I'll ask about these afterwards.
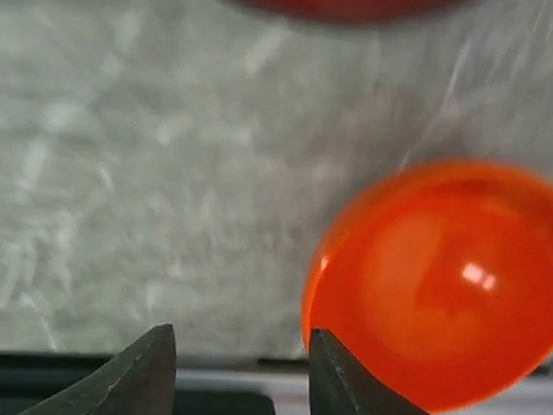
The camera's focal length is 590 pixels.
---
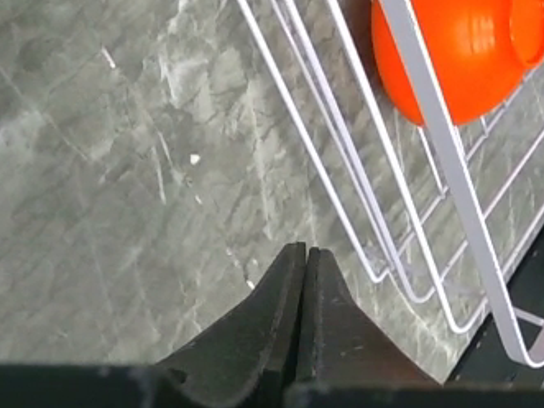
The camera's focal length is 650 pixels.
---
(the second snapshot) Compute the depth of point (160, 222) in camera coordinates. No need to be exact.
From where the picture was taken, point (160, 222) is about 11 inches away.
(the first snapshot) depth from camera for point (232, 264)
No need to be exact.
Point (232, 264) is at a depth of 11 inches.
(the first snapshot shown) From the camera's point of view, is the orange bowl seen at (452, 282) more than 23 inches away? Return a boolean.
False
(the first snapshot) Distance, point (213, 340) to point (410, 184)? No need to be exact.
The Euclidean distance from point (213, 340) to point (410, 184) measures 5 inches.
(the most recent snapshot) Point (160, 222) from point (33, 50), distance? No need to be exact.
The direct distance between point (160, 222) and point (33, 50) works out to 3 inches.
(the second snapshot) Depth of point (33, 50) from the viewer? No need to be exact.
The distance from the camera to point (33, 50) is 9 inches.
